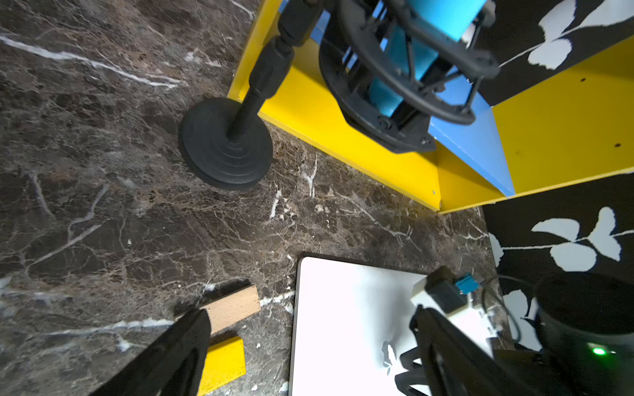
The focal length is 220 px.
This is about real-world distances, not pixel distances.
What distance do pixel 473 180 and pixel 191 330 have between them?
0.56 meters

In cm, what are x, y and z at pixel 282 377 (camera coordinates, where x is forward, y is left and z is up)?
(23.6, 3.0, -18.4)

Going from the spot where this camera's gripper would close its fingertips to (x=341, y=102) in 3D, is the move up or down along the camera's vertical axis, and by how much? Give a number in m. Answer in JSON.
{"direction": "up", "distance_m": 0.093}

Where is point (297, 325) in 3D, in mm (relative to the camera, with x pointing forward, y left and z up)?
(254, 16, -142)

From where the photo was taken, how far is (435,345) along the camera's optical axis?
8.3cm

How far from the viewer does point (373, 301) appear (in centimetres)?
33.4

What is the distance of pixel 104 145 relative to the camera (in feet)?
0.67

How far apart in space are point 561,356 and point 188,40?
1.539 ft

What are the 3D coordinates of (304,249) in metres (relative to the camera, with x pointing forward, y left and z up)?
(0.294, 0.009, -0.071)

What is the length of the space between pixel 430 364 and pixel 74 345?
0.24 meters

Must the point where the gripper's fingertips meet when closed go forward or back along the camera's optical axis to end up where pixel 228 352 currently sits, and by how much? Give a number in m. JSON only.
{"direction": "forward", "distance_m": 0.108}

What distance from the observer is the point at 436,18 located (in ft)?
0.30

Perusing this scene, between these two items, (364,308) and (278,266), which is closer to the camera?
(278,266)

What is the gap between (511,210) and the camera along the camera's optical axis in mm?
696

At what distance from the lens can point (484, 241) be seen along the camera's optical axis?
0.62 metres

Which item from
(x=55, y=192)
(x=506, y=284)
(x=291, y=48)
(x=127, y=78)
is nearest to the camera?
(x=291, y=48)

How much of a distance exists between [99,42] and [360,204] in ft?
1.22

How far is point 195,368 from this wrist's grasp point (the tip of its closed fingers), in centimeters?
4.7

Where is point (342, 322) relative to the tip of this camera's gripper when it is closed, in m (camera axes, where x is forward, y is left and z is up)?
(0.198, -0.041, -0.111)

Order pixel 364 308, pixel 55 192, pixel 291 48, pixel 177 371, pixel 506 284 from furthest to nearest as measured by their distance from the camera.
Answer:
pixel 506 284, pixel 364 308, pixel 55 192, pixel 291 48, pixel 177 371

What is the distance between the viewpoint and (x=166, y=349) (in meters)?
0.07

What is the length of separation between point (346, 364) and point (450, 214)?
0.44 m

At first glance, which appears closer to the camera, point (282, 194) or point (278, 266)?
point (278, 266)

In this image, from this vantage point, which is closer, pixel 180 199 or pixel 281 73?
pixel 281 73

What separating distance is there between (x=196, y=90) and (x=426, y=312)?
0.30m

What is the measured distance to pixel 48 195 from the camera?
17.6cm

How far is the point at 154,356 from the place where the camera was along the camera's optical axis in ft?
0.22
